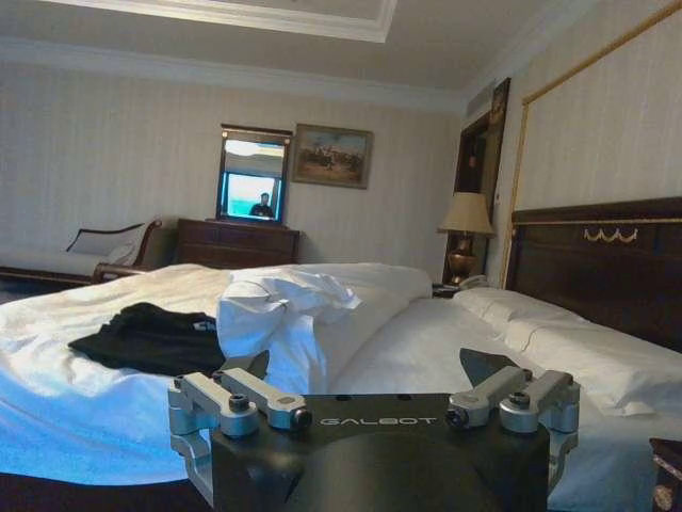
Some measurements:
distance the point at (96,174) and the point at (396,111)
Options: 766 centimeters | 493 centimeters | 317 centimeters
317 centimeters
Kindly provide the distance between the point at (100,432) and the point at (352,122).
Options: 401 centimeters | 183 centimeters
401 centimeters
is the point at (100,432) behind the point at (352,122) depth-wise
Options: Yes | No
No
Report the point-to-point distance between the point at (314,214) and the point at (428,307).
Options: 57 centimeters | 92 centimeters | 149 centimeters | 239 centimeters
239 centimeters
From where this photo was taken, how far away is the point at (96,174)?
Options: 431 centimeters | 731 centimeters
431 centimeters
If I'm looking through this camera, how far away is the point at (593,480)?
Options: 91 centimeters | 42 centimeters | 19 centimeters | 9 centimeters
91 centimeters
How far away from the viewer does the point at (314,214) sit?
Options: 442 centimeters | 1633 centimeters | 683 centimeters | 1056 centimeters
442 centimeters
